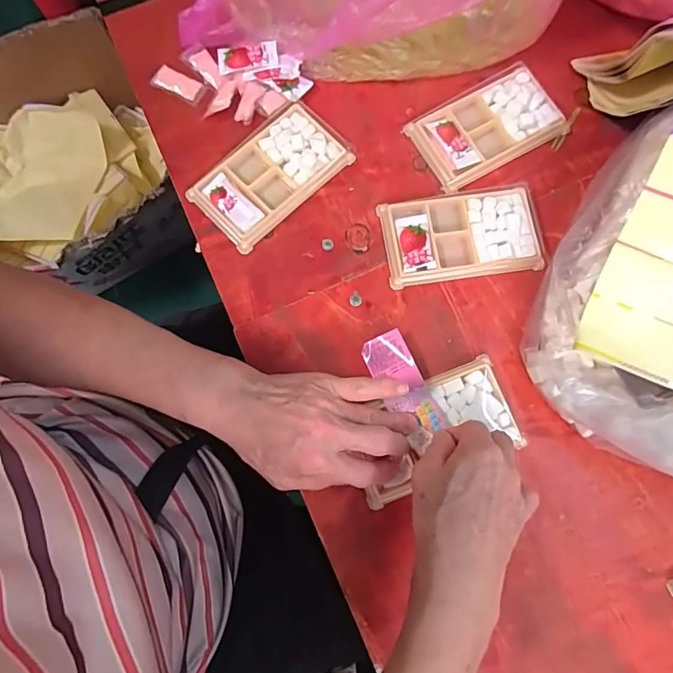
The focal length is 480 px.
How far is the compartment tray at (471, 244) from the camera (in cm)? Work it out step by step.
Endpoints: (384, 247), (538, 226)
Actual size ≈ 13.8 cm
Size in the image = √((538 − 384)² + (247 − 226)²) = 155 px
Distance = focal length × actual size ÷ size in the image = 480 × 13.8 ÷ 155 = 42.7 cm
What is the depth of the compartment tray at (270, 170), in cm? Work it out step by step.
Endpoints: (214, 224), (327, 124)
Actual size ≈ 13.7 cm
Size in the image = √((327 − 214)² + (224 − 124)²) = 151 px
Distance = focal length × actual size ÷ size in the image = 480 × 13.7 ÷ 151 = 43.5 cm
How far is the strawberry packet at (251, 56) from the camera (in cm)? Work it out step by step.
Endpoints: (217, 63), (278, 53)
Actual size ≈ 5.7 cm
Size in the image = √((278 − 217)² + (63 − 53)²) = 62 px
Distance = focal length × actual size ÷ size in the image = 480 × 5.7 ÷ 62 = 44.1 cm
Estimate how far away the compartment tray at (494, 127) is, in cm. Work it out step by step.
Endpoints: (426, 162), (548, 94)
Actual size ≈ 13.1 cm
Size in the image = √((548 − 426)² + (162 − 94)²) = 140 px
Distance = focal length × actual size ÷ size in the image = 480 × 13.1 ÷ 140 = 44.9 cm
